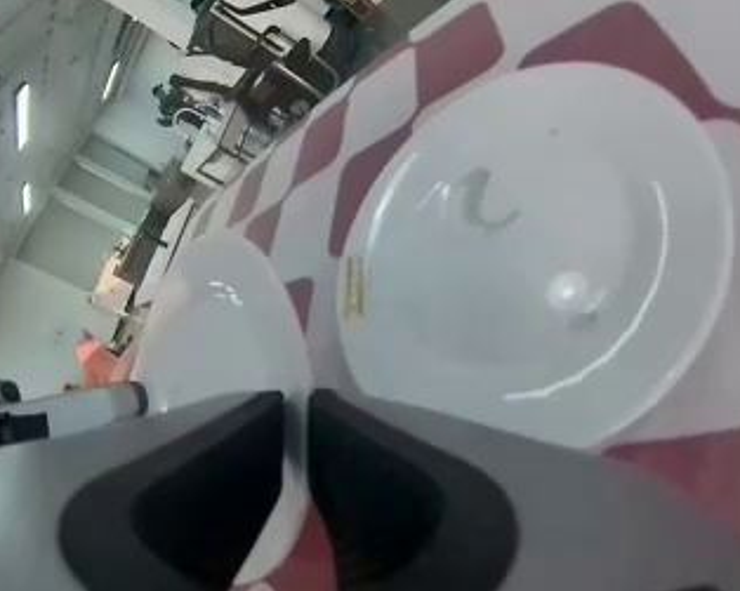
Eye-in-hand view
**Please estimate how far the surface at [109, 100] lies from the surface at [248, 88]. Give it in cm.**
409.5 cm.

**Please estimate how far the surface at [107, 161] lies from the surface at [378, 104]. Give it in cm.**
561.8 cm.

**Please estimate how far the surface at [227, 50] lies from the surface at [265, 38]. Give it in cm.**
29.0 cm.

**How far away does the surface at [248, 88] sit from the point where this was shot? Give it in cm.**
167.5 cm.

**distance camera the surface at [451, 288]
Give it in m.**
0.148 m.

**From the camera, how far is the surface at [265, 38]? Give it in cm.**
184.2 cm.

